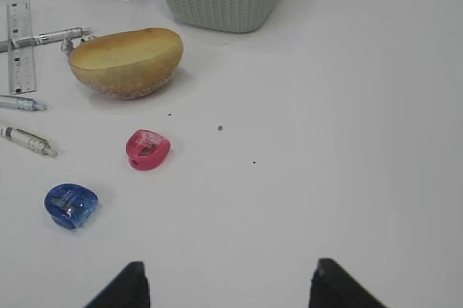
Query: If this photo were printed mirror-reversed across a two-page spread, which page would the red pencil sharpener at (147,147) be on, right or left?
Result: Right.
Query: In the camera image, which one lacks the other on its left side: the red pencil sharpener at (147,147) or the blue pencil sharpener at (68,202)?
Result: The blue pencil sharpener.
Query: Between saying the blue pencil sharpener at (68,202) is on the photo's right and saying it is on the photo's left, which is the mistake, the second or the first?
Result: The first.
